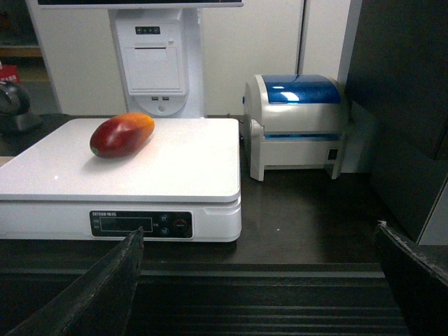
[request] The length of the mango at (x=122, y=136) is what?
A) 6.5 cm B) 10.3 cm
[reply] B
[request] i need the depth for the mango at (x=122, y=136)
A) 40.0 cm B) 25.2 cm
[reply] A
